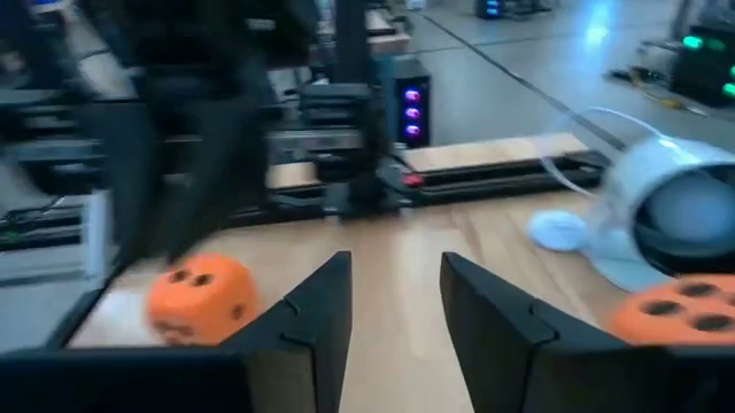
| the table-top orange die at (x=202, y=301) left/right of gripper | left |
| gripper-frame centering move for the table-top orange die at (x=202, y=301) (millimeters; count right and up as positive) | [-160, -146] |
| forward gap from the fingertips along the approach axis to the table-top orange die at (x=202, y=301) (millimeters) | 191 |
